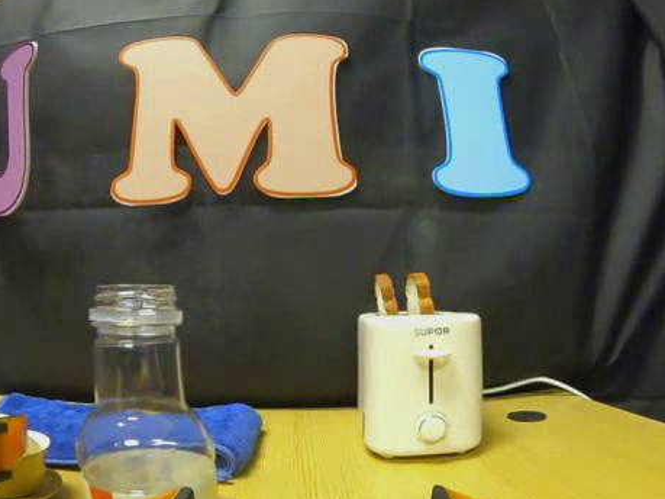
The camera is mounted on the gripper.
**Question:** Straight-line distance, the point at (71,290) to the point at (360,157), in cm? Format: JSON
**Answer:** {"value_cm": 52.1}

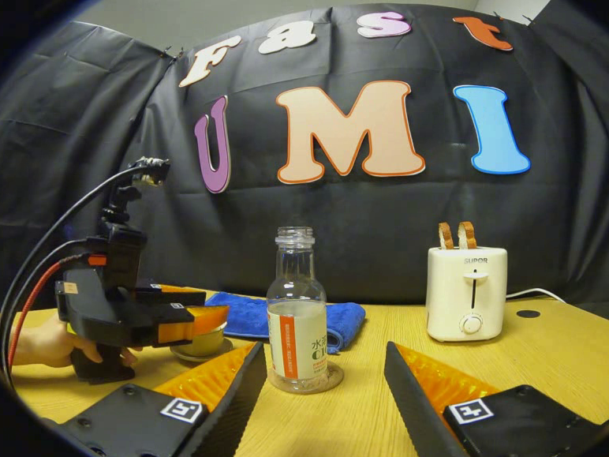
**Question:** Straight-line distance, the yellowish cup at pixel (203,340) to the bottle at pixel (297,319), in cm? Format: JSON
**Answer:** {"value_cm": 15.3}

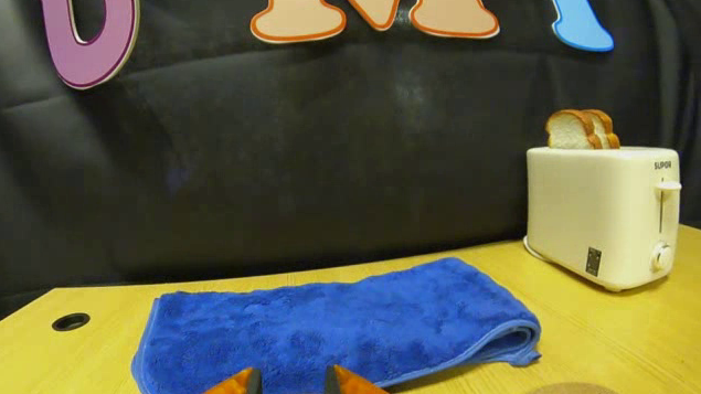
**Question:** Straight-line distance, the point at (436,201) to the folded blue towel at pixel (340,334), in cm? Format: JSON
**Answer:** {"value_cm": 28.7}

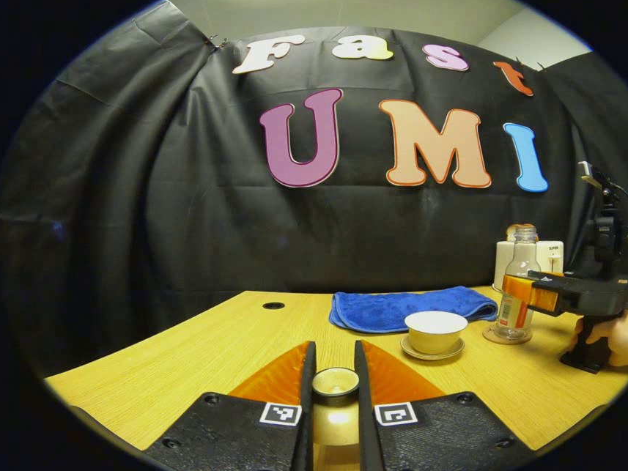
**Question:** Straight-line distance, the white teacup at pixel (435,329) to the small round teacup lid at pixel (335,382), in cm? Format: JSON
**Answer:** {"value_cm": 20.4}

